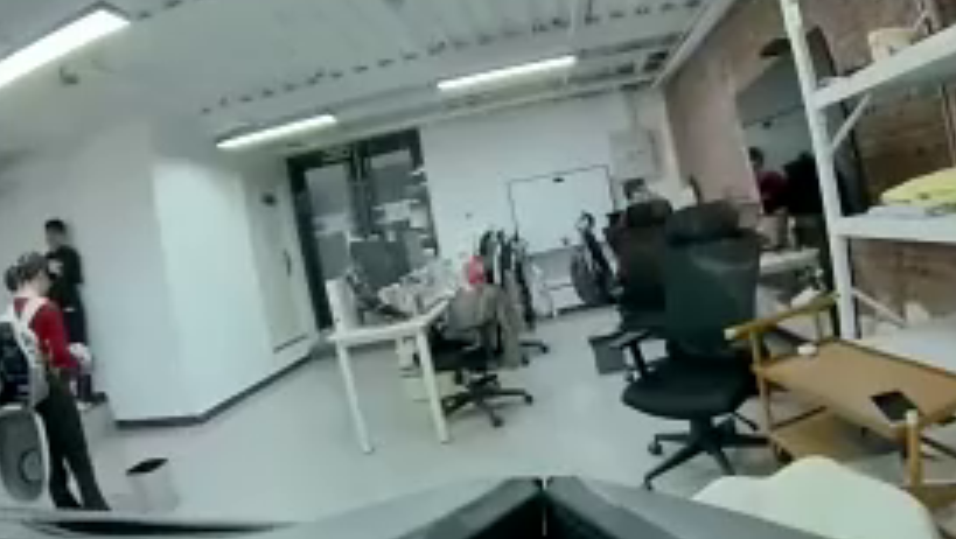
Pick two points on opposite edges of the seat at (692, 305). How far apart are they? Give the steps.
Physical size: about 110.0 cm
Edges: (691, 208), (695, 456)
Size in pixels = sqrt((695 - 691)^2 + (456 - 208)^2) = 248 px
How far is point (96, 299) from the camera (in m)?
3.820
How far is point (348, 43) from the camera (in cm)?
395.8
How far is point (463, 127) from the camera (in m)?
5.080
